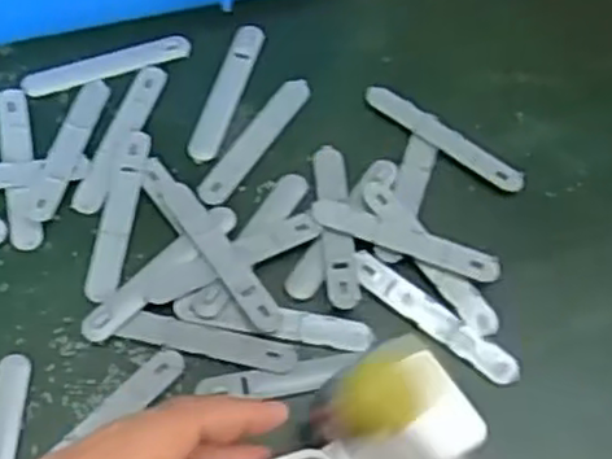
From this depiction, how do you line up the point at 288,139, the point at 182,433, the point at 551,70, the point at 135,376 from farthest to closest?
the point at 551,70 > the point at 288,139 > the point at 135,376 > the point at 182,433

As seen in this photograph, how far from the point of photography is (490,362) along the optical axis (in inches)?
17.09

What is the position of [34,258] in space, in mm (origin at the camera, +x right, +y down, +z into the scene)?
(-136, 15, 436)

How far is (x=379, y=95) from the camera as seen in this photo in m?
0.498

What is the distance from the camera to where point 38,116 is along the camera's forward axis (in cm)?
47.0

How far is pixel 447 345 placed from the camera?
1.428ft

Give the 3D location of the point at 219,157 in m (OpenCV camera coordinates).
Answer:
(-0.046, -0.038, 0.471)

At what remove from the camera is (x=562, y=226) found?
47.8cm

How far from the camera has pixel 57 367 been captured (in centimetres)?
41.2

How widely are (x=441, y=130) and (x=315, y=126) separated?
0.068m

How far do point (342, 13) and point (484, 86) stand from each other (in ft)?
0.305

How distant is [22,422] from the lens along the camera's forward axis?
398 millimetres

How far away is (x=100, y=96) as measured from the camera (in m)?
0.481

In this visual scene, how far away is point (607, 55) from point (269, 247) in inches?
9.95

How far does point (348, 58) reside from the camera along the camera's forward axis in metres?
0.518

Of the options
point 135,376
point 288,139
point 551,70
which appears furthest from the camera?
point 551,70

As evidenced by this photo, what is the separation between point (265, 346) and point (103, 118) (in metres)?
0.155

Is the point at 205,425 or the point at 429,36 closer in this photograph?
the point at 205,425

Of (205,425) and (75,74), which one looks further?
(75,74)

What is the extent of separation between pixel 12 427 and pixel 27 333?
4.5cm

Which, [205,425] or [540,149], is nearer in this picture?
[205,425]

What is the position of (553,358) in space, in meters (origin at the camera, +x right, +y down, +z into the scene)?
(0.120, 0.063, 0.445)

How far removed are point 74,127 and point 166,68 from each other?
6.2cm
